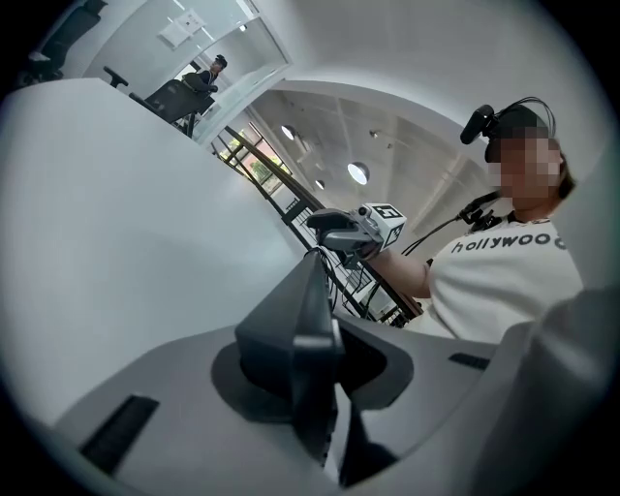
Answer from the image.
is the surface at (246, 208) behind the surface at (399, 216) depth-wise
Yes.
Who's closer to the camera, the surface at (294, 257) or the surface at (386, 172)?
The surface at (294, 257).
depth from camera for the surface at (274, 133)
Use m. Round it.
About 4.8 metres.
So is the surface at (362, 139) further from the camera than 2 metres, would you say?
Yes.
